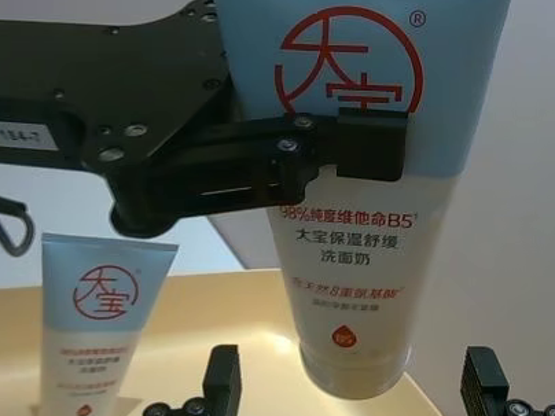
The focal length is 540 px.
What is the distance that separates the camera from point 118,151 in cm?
13.1

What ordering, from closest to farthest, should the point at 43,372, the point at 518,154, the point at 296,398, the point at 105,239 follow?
the point at 105,239 → the point at 43,372 → the point at 518,154 → the point at 296,398

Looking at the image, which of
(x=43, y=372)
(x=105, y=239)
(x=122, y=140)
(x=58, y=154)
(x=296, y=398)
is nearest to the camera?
(x=122, y=140)

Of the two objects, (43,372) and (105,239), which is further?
(43,372)

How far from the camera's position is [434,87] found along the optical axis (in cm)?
13.1

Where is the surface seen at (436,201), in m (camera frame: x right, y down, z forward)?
(0.045, -0.002, 0.152)

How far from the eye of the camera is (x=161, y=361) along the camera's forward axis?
48.6 cm

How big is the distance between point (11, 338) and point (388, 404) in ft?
1.032

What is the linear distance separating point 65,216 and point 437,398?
0.437 meters

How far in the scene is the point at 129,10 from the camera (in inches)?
26.44

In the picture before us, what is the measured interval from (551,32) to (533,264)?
16.2 cm

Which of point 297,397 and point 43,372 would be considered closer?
point 43,372

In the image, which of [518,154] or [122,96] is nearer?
[122,96]

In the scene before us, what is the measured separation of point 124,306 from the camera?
1.119ft

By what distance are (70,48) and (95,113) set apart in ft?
0.121

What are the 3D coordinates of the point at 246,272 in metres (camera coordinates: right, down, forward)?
(-0.029, 0.063, 0.521)

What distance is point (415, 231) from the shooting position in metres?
0.159

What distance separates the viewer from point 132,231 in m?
0.143

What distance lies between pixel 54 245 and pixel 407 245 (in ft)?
0.721

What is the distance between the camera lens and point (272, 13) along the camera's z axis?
12.8cm

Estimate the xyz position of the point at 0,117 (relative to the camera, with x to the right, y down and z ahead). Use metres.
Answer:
(-0.075, -0.024, 0.154)

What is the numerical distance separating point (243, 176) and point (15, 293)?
33.1cm

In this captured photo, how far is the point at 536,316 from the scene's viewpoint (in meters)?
0.367
